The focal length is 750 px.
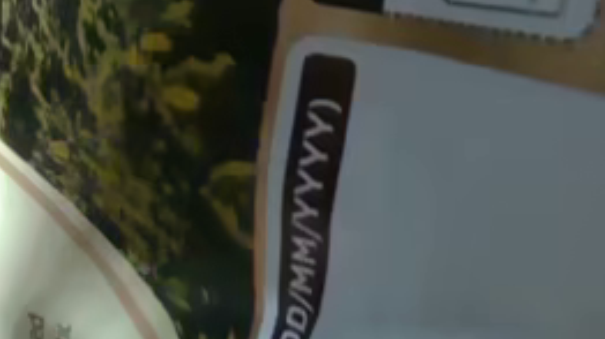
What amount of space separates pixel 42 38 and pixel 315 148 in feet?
0.125

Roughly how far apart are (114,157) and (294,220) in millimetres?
24

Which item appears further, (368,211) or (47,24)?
(47,24)

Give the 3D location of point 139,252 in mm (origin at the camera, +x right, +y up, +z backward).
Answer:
(-19, -10, -90)

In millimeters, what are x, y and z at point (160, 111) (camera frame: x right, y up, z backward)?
(-15, 6, -82)

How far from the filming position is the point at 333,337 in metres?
0.074

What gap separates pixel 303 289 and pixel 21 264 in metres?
0.044

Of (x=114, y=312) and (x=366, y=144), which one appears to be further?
(x=114, y=312)

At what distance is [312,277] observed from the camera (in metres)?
0.076

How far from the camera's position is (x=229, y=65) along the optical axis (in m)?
0.079

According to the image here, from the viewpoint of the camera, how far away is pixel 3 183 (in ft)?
0.327

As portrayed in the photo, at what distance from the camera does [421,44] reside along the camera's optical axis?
0.066 metres

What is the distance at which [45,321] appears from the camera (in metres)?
0.100

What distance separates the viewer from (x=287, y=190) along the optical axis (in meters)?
0.077

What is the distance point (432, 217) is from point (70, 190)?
0.159 feet

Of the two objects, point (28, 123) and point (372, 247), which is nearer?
point (372, 247)

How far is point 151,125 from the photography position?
0.273 ft

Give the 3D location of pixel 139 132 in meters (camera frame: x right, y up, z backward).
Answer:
(-0.018, 0.004, -0.084)

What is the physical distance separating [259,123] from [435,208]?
22 mm

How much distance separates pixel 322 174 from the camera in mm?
74
